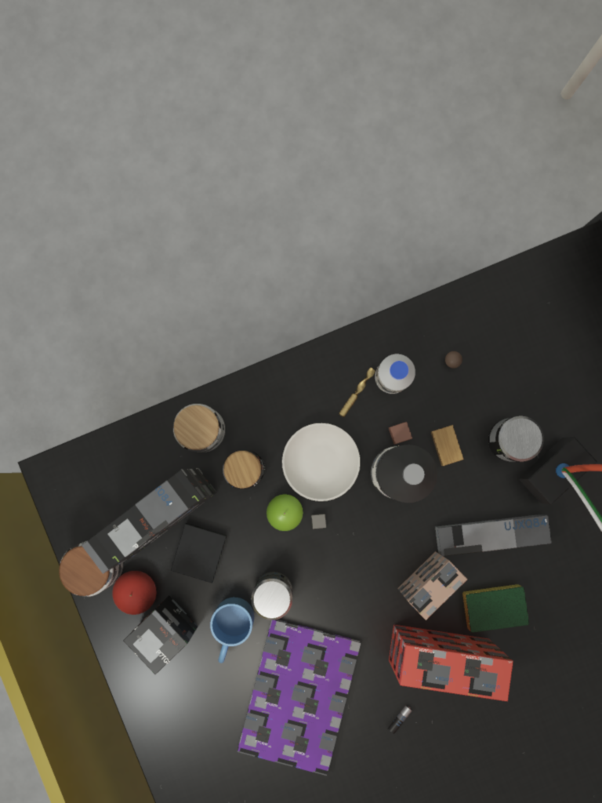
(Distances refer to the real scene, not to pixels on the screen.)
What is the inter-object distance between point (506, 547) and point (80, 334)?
123.7 centimetres

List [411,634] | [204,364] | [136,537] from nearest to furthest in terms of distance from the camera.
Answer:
[136,537]
[411,634]
[204,364]

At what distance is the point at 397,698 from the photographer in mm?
1905

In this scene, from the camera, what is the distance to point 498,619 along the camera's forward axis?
1873 mm

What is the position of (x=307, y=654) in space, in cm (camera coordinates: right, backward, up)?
(1.1, -188.7, -42.7)

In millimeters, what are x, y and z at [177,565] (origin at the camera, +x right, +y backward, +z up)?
(-209, -1891, -277)

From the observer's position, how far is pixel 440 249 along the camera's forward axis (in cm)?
267.4

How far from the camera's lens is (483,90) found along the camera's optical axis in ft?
8.844

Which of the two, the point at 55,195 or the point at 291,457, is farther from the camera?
the point at 55,195

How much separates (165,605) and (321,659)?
0.286m

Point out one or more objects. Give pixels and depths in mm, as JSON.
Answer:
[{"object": "bottle", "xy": [395, 373], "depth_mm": 1801}, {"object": "jar", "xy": [243, 469], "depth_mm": 1787}]

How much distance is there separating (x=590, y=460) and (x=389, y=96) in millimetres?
1221

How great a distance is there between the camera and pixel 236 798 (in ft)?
6.218

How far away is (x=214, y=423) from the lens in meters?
1.806

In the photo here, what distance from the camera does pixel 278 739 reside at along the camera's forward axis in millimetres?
1879

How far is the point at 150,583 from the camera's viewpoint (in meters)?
1.869

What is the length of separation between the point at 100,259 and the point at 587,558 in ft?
4.499

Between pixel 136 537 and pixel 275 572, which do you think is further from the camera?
pixel 275 572
